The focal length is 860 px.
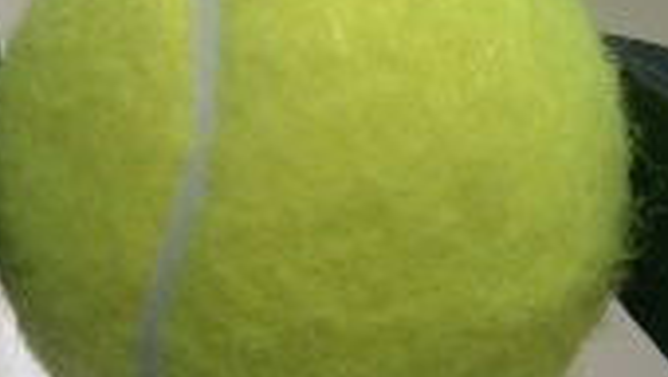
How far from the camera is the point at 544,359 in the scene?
0.089m

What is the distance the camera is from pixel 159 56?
0.077 meters

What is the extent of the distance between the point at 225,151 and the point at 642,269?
56mm

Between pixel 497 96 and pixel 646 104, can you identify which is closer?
pixel 497 96

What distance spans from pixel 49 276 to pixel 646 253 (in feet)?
0.222

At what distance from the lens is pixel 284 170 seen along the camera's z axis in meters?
0.076

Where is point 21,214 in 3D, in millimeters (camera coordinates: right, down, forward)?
(-33, 3, 87)

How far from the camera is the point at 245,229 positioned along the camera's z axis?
76 millimetres

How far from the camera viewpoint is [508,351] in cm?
8.5

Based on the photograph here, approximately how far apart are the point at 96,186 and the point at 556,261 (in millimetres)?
45

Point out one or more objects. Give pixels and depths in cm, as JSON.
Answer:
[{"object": "yellow tennis ball", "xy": [308, 174], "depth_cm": 7.6}]

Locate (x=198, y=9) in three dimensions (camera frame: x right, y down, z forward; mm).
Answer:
(-13, -16, 77)

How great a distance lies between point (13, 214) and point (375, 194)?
0.131 feet

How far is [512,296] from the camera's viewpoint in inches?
3.28

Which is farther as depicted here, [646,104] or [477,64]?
[646,104]

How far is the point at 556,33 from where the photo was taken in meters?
0.087

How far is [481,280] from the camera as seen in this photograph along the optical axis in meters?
0.081
